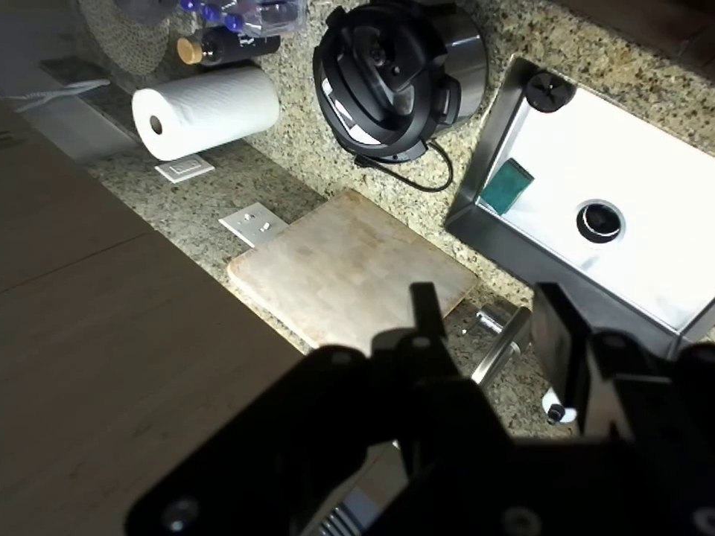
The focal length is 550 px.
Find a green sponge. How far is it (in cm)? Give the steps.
Location: (509, 181)
Edges: (489, 205), (521, 167)
Size in the image = √((521 - 489)² + (205 - 167)²) = 50 px
True size ≈ 10.9 cm
Depth = focal length · true size / size in the image = 550 · 10.9 / 50 = 119.9 cm
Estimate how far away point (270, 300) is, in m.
1.005
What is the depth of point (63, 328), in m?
0.558
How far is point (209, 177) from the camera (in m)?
1.287
